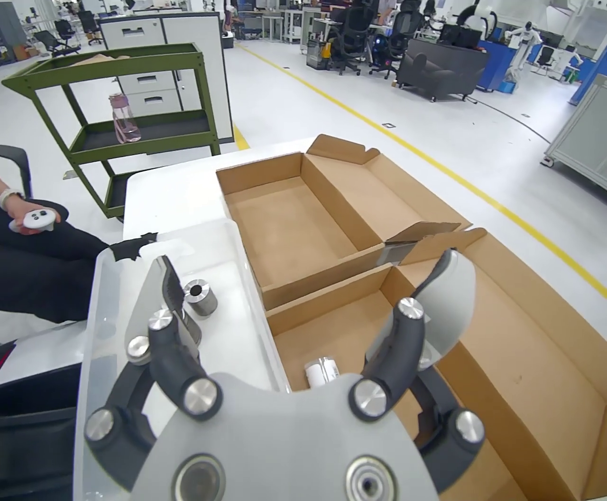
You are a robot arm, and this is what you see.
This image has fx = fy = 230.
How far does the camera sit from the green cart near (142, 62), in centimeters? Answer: Approximately 78.5 centimeters
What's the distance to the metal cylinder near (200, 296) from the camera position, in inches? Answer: Approximately 12.6 inches
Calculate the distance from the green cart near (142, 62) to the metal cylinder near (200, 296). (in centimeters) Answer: Approximately 96.6 centimeters
